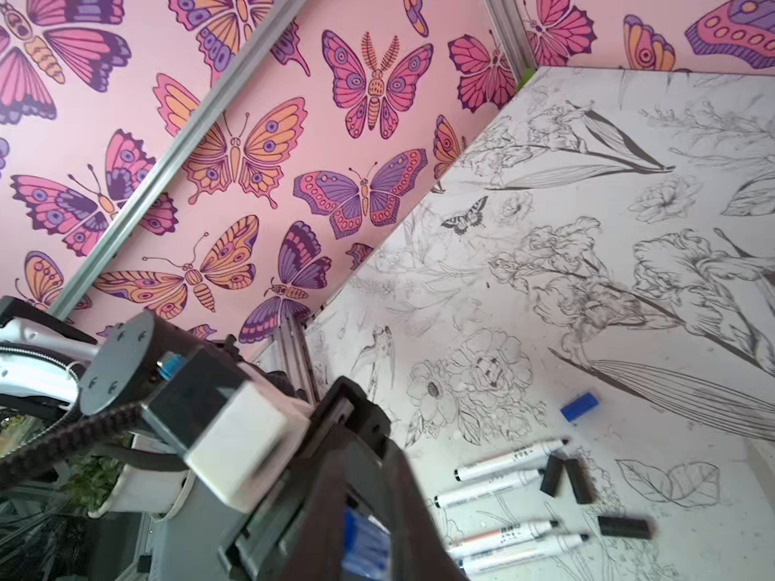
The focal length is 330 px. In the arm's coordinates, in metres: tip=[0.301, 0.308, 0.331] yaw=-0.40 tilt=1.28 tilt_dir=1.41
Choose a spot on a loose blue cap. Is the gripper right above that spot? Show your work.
Loose blue cap: at (579, 406)
Spot straight below the gripper: (594, 552)
Offset right in the image ≈ 0.034 m, after correcting for the viewing angle (in raw pixels, the point is left of the landing spot)
Offset up in the image ≈ 0.109 m
Image right, in the arm's axes = (cos(yaw), sin(yaw)) = (cos(-0.40), sin(-0.40)) = (0.921, -0.389)
Image up, in the arm's axes = (-sin(yaw), cos(yaw)) = (0.389, 0.921)
Move = offset right · image right + offset up · image up = 0.034 · (0.921, -0.389) + 0.109 · (0.389, 0.921) = (0.074, 0.087) m
New position = tip + move = (0.301, 0.308) + (0.074, 0.087) = (0.375, 0.395) m
Distance to move = √(0.074² + 0.087²) = 0.114 m
Lined up (within 0.02 m)? 0.114 ≥ 0.02, so no
